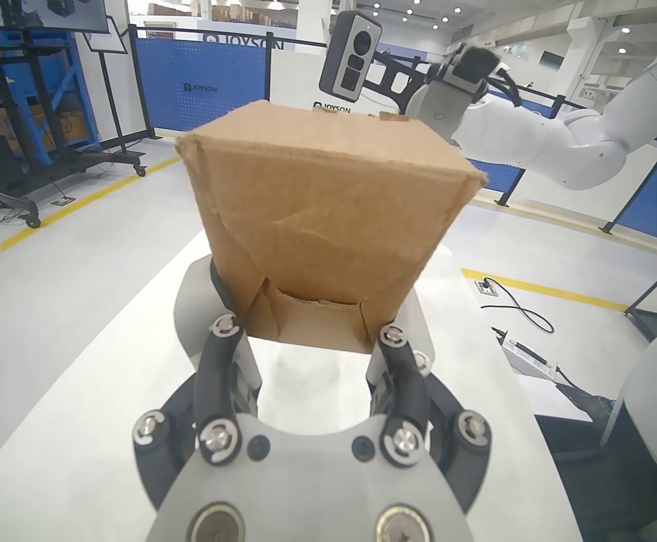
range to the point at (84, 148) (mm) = 2082
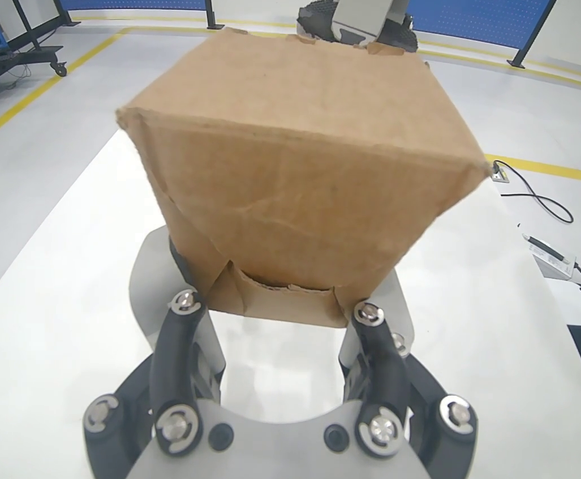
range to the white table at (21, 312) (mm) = 225
